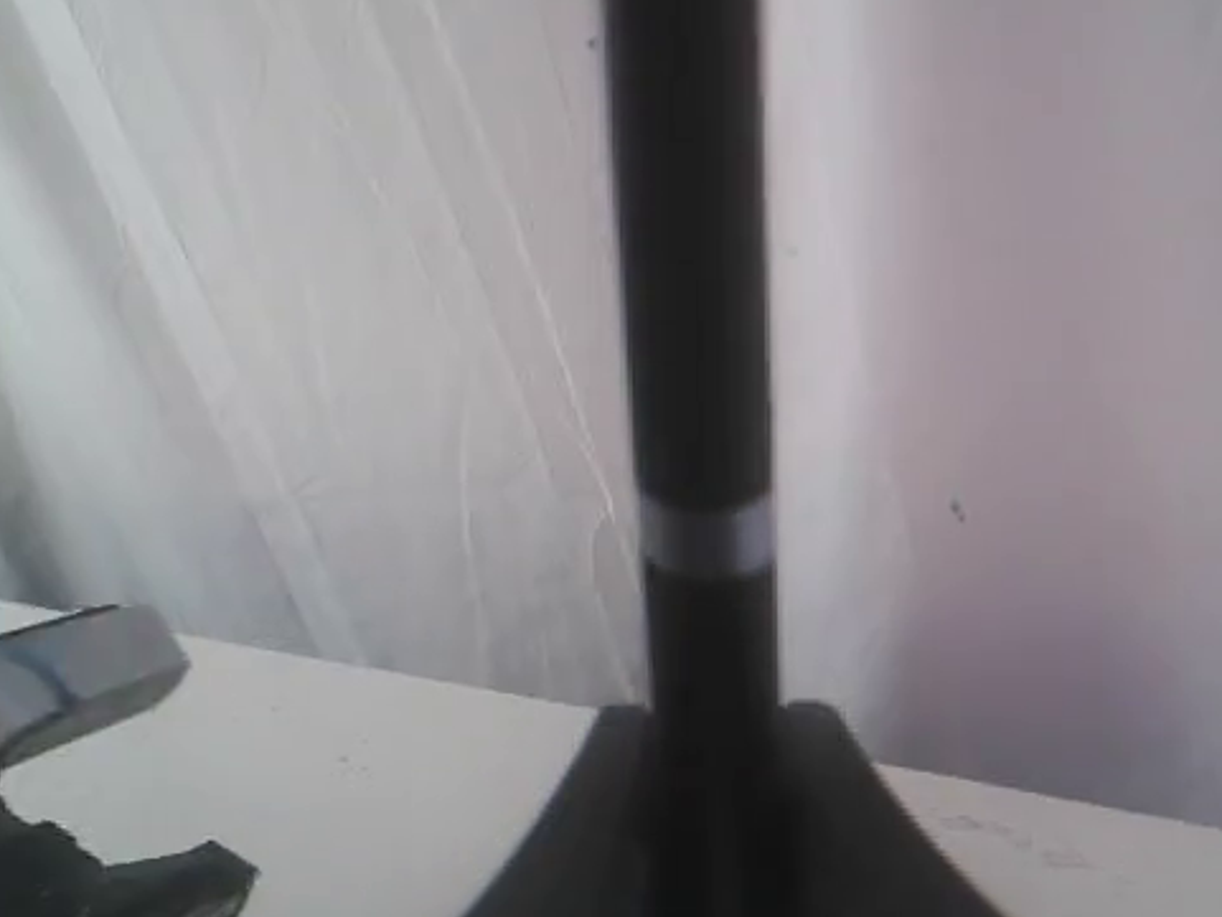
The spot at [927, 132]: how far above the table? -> Its height is 290mm.
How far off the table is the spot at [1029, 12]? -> It's 331mm up.
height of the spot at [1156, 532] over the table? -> It's 96mm up.
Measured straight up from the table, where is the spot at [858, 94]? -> Its height is 310mm.
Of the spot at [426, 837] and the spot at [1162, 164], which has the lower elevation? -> The spot at [426, 837] is lower.
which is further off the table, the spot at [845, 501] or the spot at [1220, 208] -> The spot at [1220, 208] is higher.
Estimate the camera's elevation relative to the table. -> It's 384mm up.
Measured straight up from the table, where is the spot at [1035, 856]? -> It's 0mm up.
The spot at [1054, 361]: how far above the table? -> It's 181mm up.
